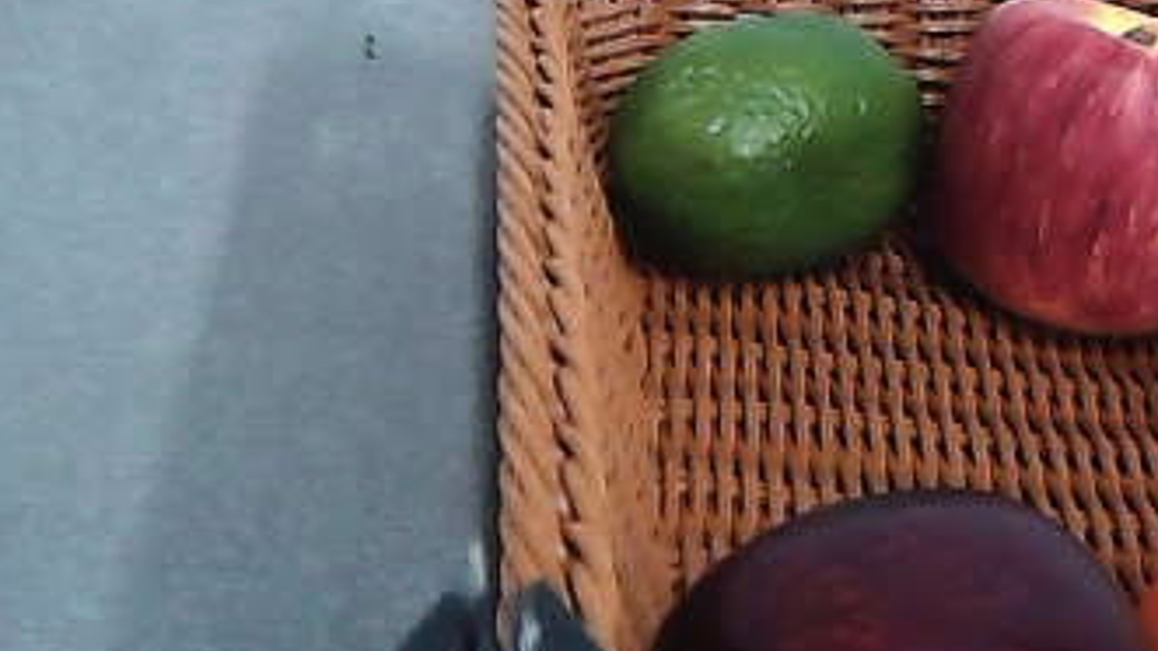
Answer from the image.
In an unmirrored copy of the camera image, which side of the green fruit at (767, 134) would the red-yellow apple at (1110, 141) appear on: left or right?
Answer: right
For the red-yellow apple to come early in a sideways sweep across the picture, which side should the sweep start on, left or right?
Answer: right
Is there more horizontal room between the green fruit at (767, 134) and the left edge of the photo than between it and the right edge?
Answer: yes
